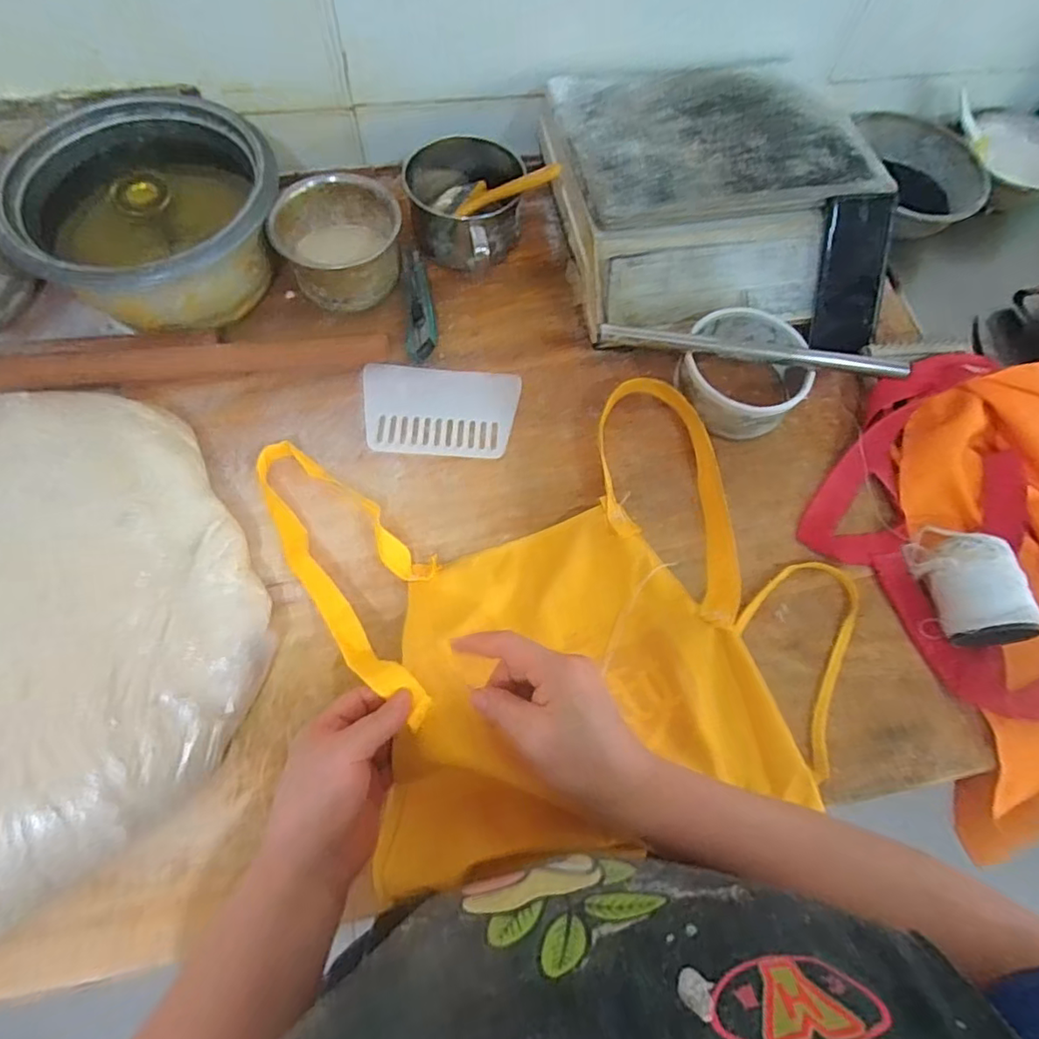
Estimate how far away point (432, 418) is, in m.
0.611
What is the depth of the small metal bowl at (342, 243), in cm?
63.2
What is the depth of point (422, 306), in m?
0.635
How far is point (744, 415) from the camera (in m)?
0.602
